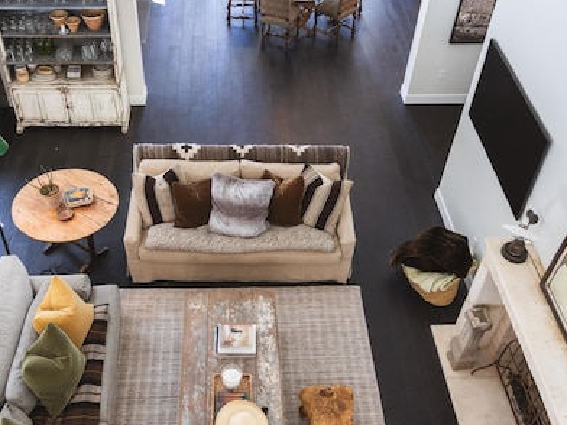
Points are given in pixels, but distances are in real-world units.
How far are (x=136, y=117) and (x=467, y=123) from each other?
3.68m

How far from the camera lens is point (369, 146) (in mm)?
7316

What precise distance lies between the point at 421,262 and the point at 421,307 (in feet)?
1.33

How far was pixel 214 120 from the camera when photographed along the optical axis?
7507mm

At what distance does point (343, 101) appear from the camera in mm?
7957

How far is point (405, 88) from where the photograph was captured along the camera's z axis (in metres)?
7.93

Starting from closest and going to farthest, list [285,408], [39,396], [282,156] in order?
1. [39,396]
2. [285,408]
3. [282,156]

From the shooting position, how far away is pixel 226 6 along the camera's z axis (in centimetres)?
953

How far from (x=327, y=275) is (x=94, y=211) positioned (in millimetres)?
2063

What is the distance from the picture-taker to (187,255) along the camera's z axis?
5446 millimetres

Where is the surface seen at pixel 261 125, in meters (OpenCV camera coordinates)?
(-0.26, -1.01, 7.51)

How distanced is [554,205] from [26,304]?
12.3 feet

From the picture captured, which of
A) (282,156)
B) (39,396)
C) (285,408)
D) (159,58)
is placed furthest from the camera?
(159,58)

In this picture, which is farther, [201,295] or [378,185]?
[378,185]

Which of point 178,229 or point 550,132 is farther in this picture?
point 178,229

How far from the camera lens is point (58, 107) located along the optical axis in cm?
701

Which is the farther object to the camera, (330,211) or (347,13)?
(347,13)

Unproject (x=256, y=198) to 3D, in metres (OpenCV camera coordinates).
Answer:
(-0.23, -0.11, 5.41)

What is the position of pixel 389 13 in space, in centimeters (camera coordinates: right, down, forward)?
(154, -289, 964)

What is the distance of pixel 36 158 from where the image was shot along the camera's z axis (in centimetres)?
684

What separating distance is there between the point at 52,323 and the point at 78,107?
343cm

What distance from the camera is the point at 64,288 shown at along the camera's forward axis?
453cm

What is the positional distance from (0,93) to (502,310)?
18.2 feet
